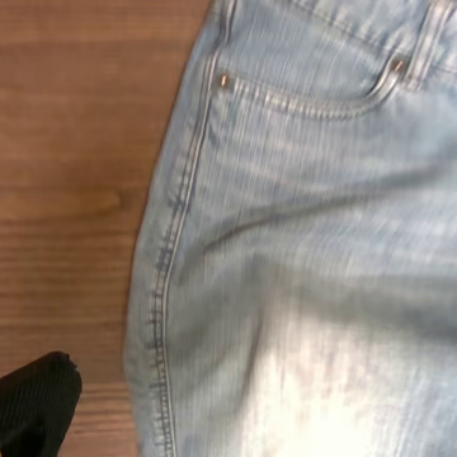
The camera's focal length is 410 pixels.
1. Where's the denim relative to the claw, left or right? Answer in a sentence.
For the denim, it's right.
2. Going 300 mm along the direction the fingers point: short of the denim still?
no
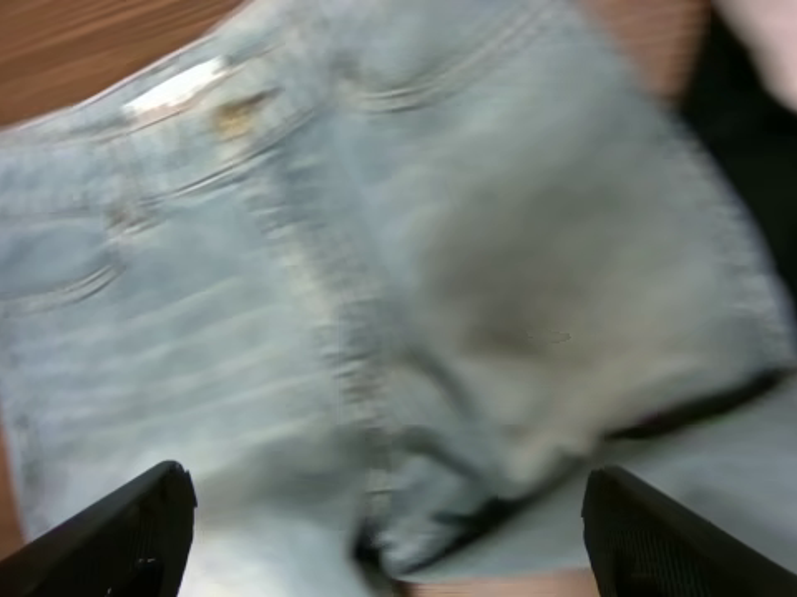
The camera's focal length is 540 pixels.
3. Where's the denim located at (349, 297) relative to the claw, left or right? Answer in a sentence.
For the denim located at (349, 297), it's left.
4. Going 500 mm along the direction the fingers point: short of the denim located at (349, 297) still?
no
